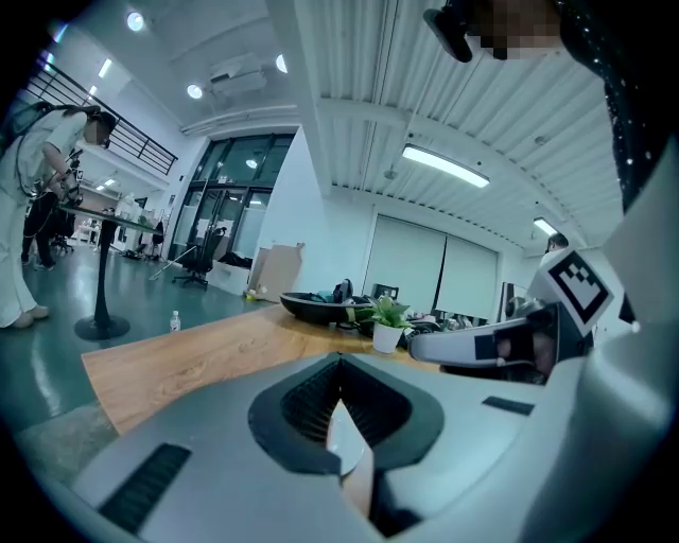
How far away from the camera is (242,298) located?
2739 millimetres

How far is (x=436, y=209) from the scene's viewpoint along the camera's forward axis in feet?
10.60

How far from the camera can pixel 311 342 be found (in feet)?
1.63

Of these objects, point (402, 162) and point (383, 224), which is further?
point (383, 224)

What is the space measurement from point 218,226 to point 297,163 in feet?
8.74

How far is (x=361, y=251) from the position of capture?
3266 mm

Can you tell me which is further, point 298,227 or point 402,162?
point 298,227

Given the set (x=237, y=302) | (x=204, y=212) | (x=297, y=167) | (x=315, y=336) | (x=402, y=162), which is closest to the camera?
(x=315, y=336)

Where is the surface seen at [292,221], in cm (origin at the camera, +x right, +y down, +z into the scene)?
(-100.2, -111.1, 326.0)

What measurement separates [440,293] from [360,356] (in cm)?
403.6

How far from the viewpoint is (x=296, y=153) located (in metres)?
3.24

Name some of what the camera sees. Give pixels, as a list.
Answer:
- plate [345, 437]

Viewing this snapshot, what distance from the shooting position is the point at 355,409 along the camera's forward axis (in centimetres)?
8.3

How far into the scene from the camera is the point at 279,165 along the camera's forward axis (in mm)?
3711

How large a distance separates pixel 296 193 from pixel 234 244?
6.619ft

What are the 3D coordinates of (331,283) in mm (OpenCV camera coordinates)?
(-156, 217, 3222)

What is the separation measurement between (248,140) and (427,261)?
6164 mm

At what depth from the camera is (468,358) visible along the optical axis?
0.284ft
